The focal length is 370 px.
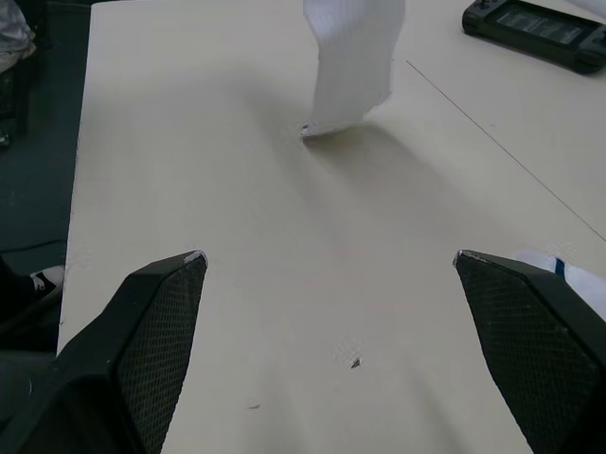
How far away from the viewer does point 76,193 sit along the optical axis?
29.5 centimetres

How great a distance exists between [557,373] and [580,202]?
0.33 metres

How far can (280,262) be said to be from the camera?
25.7 cm

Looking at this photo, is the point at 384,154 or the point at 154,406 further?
the point at 384,154

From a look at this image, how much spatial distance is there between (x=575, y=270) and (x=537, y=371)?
24.5cm

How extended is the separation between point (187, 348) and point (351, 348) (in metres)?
0.15

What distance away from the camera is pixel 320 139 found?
35.3 centimetres

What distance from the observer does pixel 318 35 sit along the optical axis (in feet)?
0.84

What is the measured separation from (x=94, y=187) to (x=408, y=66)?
38.7cm

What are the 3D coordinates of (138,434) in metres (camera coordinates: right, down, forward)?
(-0.028, 0.035, 0.061)

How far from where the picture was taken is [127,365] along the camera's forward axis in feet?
0.19

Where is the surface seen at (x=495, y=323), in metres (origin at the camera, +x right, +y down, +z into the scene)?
(0.044, 0.022, 0.083)

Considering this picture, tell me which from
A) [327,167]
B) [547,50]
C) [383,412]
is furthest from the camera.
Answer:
[547,50]

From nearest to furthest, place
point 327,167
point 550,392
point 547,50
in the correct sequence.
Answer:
1. point 550,392
2. point 327,167
3. point 547,50

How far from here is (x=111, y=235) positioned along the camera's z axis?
0.879ft

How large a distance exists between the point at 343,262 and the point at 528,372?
0.19m

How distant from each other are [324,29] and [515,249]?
214 millimetres

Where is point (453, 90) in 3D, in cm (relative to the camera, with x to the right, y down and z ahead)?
(17.8, -16.1, 43.5)

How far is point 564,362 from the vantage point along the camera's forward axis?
6.2 cm

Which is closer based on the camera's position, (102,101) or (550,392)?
(550,392)

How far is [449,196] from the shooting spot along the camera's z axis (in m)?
0.31

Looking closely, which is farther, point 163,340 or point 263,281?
point 263,281

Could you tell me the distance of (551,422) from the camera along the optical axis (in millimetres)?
65
